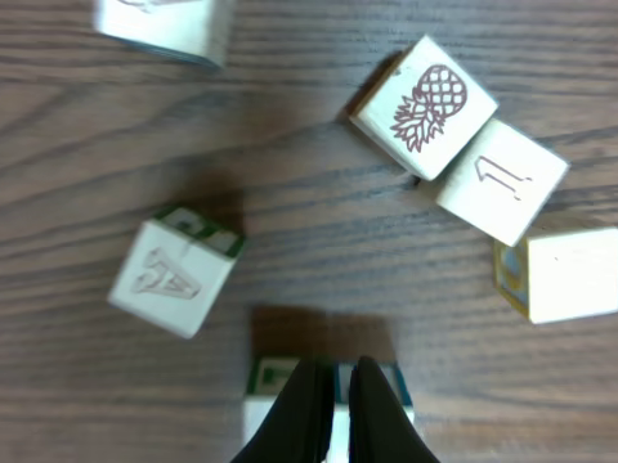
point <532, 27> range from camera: 14.1 centimetres
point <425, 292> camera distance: 16.5 centimetres
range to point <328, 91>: 14.7 centimetres
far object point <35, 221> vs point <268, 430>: point <35, 221>
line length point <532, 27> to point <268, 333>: 14.9 centimetres
